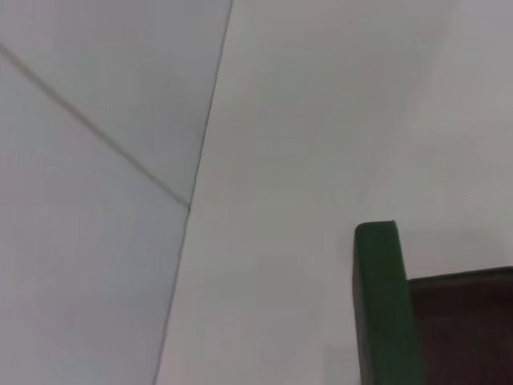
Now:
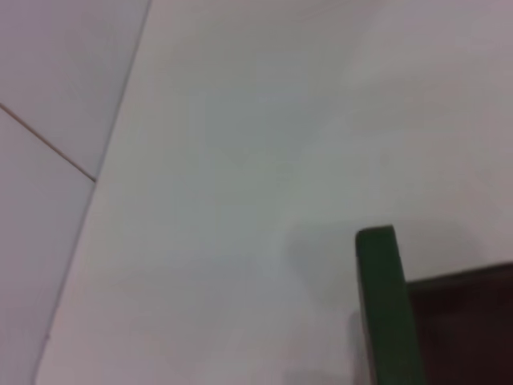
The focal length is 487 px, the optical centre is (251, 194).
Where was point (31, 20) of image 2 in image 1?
[138, 77]
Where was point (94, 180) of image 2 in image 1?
[189, 207]
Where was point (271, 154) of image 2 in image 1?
[343, 181]
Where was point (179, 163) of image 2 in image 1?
[262, 190]
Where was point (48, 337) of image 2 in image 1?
[164, 338]
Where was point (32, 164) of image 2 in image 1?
[145, 196]
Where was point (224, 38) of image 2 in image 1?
[292, 76]
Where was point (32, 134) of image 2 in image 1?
[143, 171]
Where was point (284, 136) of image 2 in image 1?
[354, 166]
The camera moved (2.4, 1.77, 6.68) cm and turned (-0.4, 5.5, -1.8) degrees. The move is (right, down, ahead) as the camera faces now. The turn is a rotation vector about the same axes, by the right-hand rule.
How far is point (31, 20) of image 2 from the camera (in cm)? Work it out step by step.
In image 1: (138, 77)
Lens distortion: small
Without the rotation = (138, 77) rotated by (0.4, -5.5, 1.8) degrees = (91, 66)
Shift in x = 91 - 31 = 60 px
Pixels from centre = 91 - 251 = -160 px
Depth = (focal length · move right - pixels from centre · move ahead) / shift = (487 · 2.4 - (-160) · 6.68) / 60 = (1168.8 - (-1068.8)) / 60 = 2237.6 / 60 = 37.3 cm
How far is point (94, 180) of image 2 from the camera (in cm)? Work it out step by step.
In image 1: (189, 207)
Lens distortion: small
Without the rotation = (189, 207) rotated by (0.4, -5.5, 1.8) degrees = (140, 201)
Shift in x = 140 - 94 = 46 px
Pixels from centre = 140 - 251 = -111 px
Depth = (focal length · move right - pixels from centre · move ahead) / shift = (487 · 2.4 - (-111) · 6.68) / 46 = (1168.8 - (-741.48)) / 46 = 1910.28 / 46 = 41.5 cm
